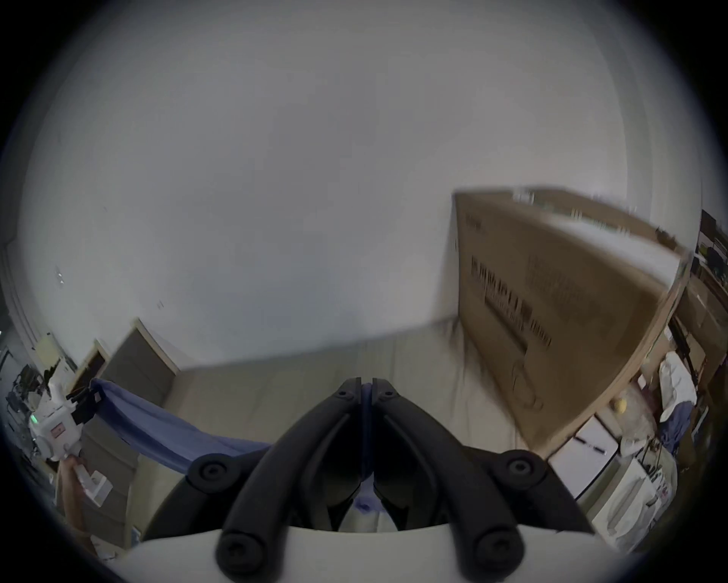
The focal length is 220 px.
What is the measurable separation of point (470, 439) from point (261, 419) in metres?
0.627

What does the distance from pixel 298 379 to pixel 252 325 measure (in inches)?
10.86

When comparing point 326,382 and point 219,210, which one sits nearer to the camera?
point 219,210

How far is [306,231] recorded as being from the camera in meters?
0.592

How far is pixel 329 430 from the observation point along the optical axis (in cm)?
6.6

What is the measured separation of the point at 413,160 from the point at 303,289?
0.515 metres

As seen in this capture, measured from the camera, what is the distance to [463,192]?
53.5cm

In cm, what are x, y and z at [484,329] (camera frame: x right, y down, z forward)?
(36.7, 11.3, 58.6)

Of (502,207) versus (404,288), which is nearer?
(502,207)

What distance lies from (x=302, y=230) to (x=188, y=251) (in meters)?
0.427

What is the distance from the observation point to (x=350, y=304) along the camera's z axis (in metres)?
0.738

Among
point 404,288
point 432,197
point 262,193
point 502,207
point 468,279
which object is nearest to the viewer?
point 502,207

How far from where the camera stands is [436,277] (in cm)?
70.8

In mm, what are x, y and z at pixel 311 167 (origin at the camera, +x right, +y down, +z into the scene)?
(-136, -327, 498)

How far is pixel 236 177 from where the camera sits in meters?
0.482

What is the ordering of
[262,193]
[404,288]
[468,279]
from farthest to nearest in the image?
[404,288], [468,279], [262,193]

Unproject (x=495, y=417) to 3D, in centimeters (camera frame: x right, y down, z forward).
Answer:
(35.0, 33.4, 44.1)

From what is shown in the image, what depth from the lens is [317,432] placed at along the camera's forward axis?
0.208 ft

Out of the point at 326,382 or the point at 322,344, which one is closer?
the point at 326,382

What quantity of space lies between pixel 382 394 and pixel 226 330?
0.896 meters

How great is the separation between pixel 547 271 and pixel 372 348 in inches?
24.08

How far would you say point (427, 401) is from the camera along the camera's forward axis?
1.782 feet

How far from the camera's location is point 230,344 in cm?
80.9
